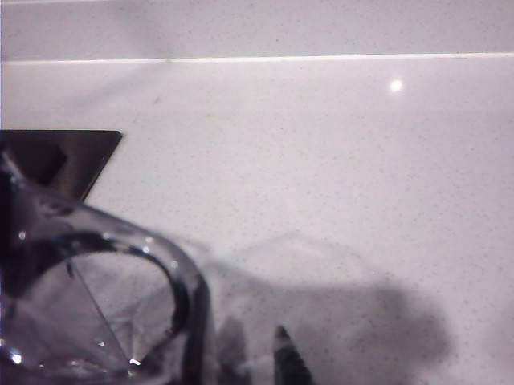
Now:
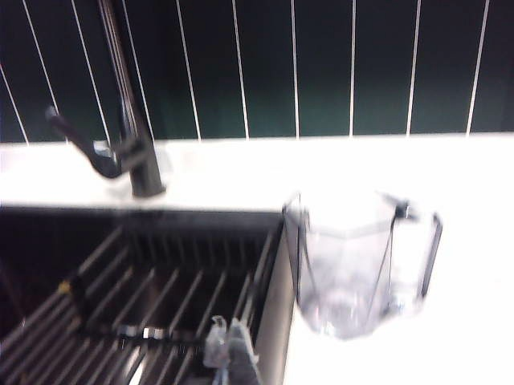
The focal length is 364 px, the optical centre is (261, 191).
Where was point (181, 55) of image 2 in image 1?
out of view
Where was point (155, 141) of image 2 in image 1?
out of view
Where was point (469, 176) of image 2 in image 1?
[421, 59]
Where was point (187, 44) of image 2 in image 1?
out of view
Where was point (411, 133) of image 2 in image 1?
out of view
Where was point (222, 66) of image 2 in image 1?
out of view
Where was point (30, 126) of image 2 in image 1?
out of view
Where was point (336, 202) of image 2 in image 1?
[182, 116]
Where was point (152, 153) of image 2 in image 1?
out of view
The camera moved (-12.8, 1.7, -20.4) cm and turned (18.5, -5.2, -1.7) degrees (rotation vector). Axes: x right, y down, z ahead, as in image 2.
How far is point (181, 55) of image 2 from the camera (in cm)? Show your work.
Match in image 1: out of view, so can't triangulate
Depth ≈ 52.4 cm
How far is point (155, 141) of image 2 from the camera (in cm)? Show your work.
Match in image 1: out of view, so can't triangulate
Depth ≈ 59.0 cm
